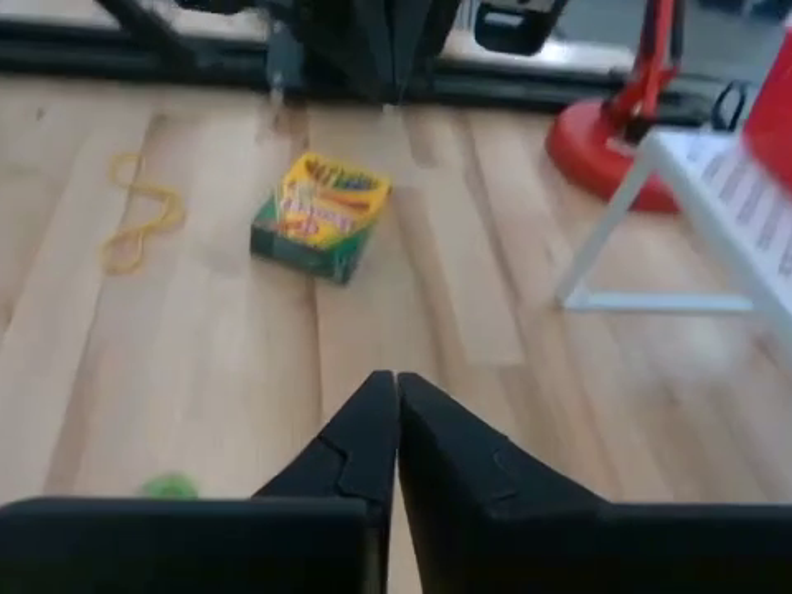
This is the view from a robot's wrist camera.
Say the depth of the yellow-and-green crayon box @ (319, 216).
Options: 371 millimetres | 182 millimetres | 89 millimetres
=> 371 millimetres
Find the true width of the yellow-and-green crayon box @ (319, 216).
Options: 45 millimetres | 132 millimetres | 224 millimetres | 77 millimetres
=> 77 millimetres
